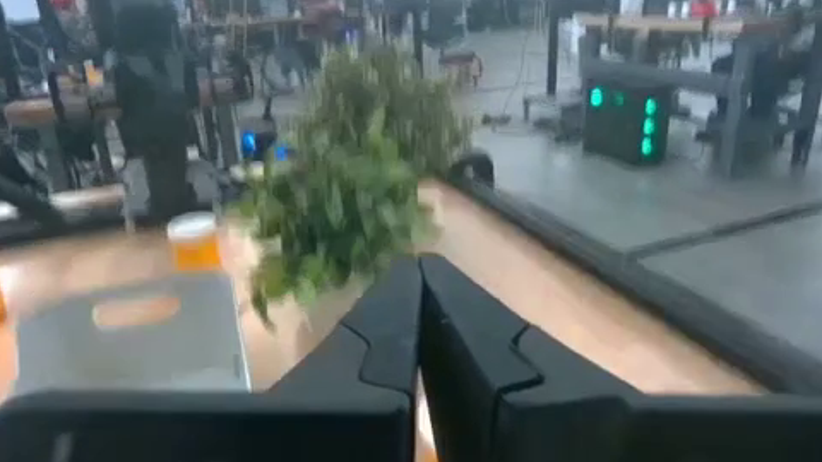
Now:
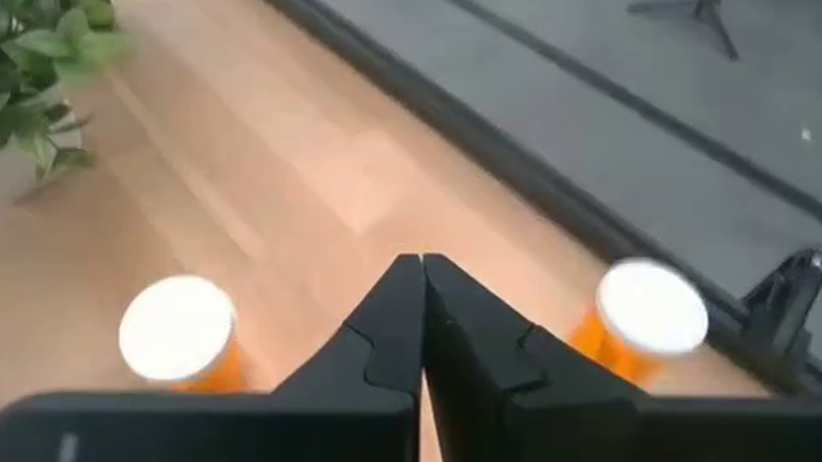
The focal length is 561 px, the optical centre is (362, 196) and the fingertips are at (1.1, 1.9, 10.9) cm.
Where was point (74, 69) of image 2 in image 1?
[403, 241]
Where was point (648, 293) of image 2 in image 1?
out of view
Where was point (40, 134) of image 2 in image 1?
[370, 278]
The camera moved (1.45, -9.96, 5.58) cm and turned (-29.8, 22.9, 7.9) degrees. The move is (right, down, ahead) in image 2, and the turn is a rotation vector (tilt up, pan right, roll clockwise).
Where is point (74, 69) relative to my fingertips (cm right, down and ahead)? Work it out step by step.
Same point in image 1: (403, 241)
Lens distortion: small
Without the rotation = (403, 241) rotated by (29.8, -22.9, -7.9) degrees = (142, -68)
Disparity in y = -68 − 69 = -137 px
Pixels from centre = -68 − 196 = -264 px
Depth = (focal length × move down − pixels from centre × move ahead) / disparity = (561 × (-9.96) − (-264) × 5.58) / (-137) = (-5587.56 − (-1473.12)) / (-137) = -4114.44 / (-137) = 30.0 cm
Right of the camera ≈ -15.5 cm
Down from the camera ≈ -6.9 cm
From the fingertips = (right, down, depth) − fingertips = (-15.5, -6.9, 30.0) − (1.1, 1.9, 10.9) = (-16.6, -8.8, 19.1) cm
Between the fingers? no
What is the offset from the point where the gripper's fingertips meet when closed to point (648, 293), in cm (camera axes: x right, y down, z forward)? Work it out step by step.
Same point in image 1: out of view, so can't triangulate
Estimated depth ≈ 24.6 cm
Right of the camera ≈ 12.7 cm
Down from the camera ≈ 4.3 cm
From the fingertips = (right, down, depth) − fingertips = (12.7, 4.3, 24.6) − (1.1, 1.9, 10.9) = (11.6, 2.4, 13.7) cm
Between the fingers? no
